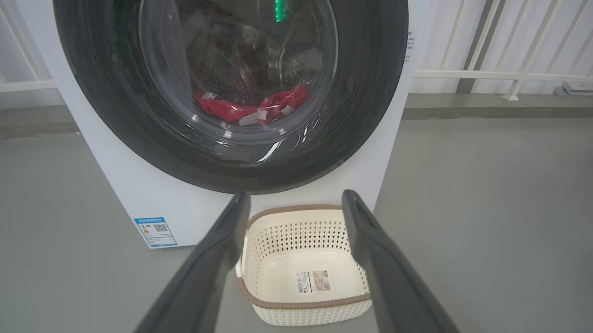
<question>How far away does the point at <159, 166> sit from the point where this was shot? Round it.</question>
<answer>43 cm</answer>
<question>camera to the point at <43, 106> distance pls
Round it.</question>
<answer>113 cm</answer>
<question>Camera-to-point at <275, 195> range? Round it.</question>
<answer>55 cm</answer>
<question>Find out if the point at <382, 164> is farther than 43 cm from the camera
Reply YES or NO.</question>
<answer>YES</answer>
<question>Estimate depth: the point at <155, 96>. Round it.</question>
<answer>40 cm</answer>
